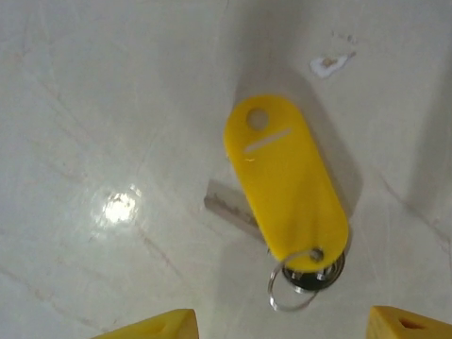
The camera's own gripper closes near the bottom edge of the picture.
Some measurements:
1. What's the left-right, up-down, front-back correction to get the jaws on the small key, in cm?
0cm right, then 3cm up, then 2cm forward.
